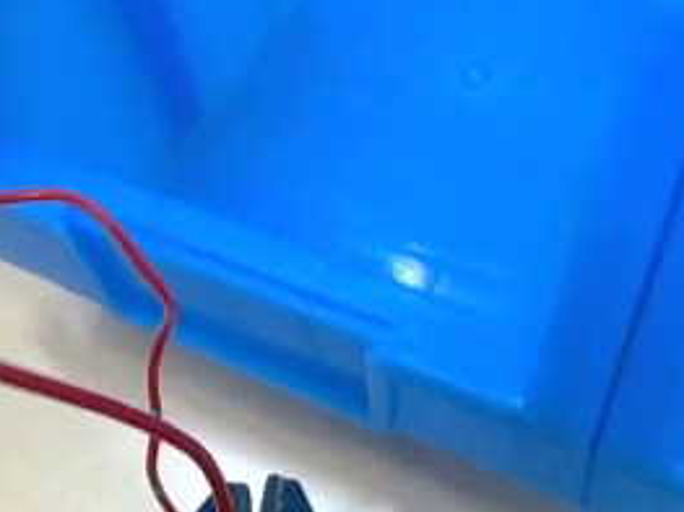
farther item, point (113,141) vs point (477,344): point (113,141)
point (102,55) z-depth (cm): 23.9
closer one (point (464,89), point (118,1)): point (118,1)
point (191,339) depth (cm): 22.1
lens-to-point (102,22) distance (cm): 23.6
